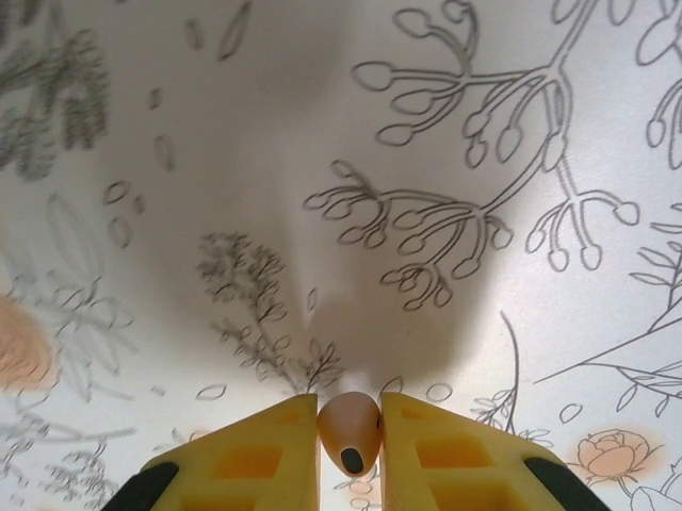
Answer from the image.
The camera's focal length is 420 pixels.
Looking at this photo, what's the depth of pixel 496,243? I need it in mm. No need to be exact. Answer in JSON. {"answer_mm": 74}
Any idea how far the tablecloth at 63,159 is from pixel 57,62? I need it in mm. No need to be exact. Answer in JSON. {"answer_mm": 17}
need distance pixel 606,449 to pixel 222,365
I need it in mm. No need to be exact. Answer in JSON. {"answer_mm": 96}
